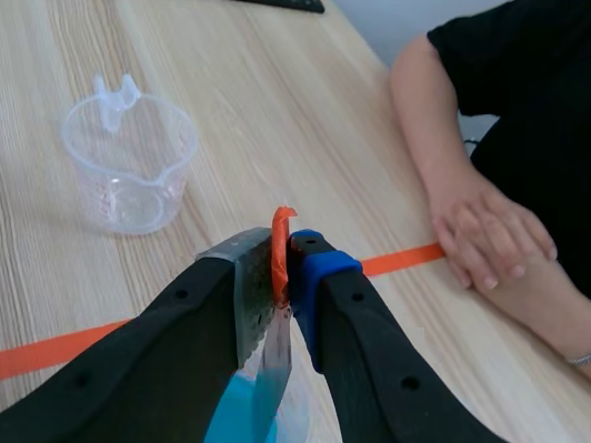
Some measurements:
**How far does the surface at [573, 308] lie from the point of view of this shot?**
16.1 inches.

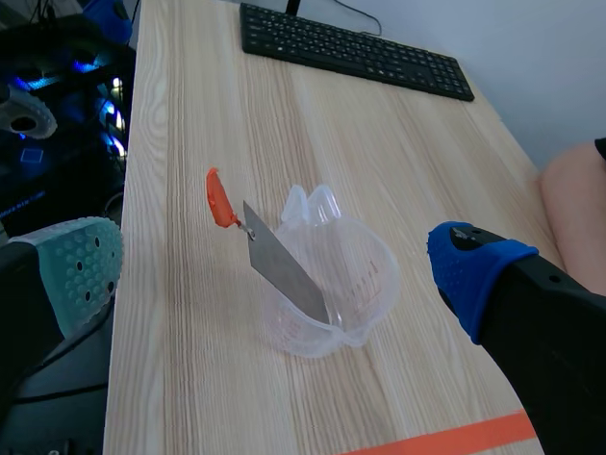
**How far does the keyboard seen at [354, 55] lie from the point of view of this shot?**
23.7 inches.

